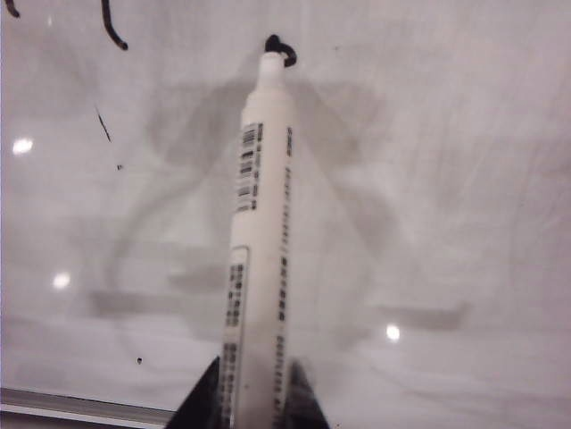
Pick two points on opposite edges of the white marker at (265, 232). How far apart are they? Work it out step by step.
Real size ≈ 1.3 cm
Edges: (232, 230), (288, 234)
Size in the image = sqrt((288 - 232)^2 + (234 - 230)^2) = 56 px
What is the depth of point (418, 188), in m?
0.15
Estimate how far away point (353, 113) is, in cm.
13.3
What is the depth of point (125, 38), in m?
0.12
